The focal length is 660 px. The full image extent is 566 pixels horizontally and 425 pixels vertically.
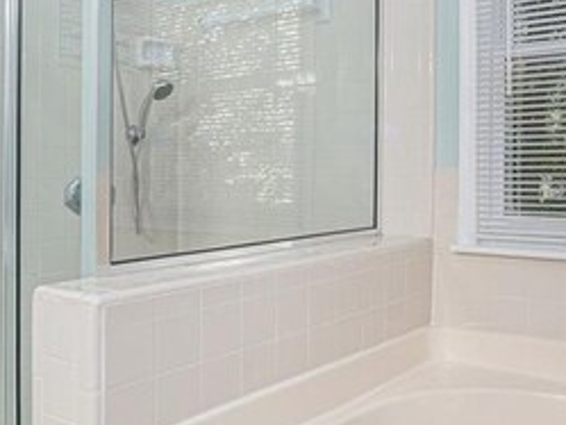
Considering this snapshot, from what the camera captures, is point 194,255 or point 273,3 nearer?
point 194,255

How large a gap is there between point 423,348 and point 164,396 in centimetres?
96

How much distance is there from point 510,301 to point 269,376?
2.69ft

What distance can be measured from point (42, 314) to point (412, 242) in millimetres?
1095

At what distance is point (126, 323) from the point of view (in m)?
1.31

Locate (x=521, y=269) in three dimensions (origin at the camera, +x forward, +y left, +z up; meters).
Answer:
(1.92, -0.73, -0.17)

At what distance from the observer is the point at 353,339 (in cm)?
183

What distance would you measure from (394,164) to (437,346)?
2.01ft

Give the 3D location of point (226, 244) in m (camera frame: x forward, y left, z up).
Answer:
(1.73, 0.13, -0.08)

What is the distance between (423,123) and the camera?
2.10 m

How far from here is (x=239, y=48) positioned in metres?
1.86

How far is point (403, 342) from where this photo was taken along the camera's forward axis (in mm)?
1982

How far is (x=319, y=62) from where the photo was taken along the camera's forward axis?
206cm

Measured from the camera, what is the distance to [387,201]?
86.8 inches

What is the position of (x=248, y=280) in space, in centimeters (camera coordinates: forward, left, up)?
(152, 6, -15)

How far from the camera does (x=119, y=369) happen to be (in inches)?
51.4

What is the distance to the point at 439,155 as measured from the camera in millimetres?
2083

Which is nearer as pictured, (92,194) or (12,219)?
(92,194)

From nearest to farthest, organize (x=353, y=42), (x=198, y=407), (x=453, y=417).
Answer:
(x=198, y=407) < (x=453, y=417) < (x=353, y=42)

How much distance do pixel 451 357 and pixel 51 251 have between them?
120 centimetres

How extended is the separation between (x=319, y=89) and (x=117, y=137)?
2.48ft

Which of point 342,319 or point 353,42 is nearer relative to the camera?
point 342,319

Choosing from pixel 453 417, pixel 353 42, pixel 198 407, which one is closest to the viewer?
pixel 198 407
